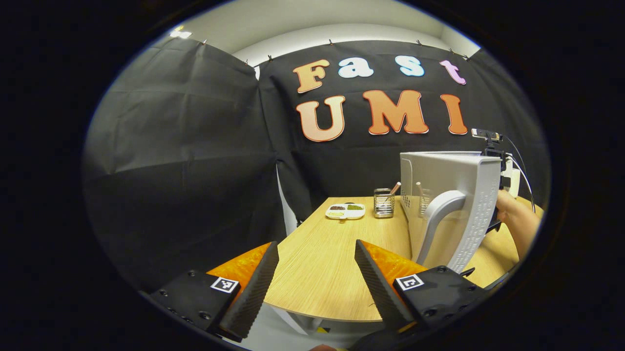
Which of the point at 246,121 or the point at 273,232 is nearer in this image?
the point at 246,121

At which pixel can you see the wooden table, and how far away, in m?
(317, 273), 0.279 m

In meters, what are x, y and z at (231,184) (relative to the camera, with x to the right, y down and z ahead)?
(-0.409, 0.037, 0.712)

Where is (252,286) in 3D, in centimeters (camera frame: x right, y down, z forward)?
(-3.6, 7.3, 6.6)

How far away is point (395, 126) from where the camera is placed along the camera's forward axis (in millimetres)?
770

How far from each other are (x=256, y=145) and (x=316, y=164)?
1.352 ft

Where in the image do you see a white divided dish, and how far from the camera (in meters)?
[345, 211], 0.643 meters

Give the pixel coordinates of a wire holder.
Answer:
(384, 202)

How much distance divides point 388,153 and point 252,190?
0.83 m

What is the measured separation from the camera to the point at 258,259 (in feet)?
0.34

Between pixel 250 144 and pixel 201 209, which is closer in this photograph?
pixel 201 209

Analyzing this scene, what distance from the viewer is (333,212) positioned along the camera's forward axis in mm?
646

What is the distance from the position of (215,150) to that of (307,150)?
0.57m

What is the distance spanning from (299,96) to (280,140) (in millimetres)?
381

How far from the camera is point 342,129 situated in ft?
2.92

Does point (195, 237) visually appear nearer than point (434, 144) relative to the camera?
Yes

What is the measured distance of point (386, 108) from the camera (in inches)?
29.72

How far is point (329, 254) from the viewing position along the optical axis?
0.35 metres

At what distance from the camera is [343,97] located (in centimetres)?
83.1

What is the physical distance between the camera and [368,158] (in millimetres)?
879
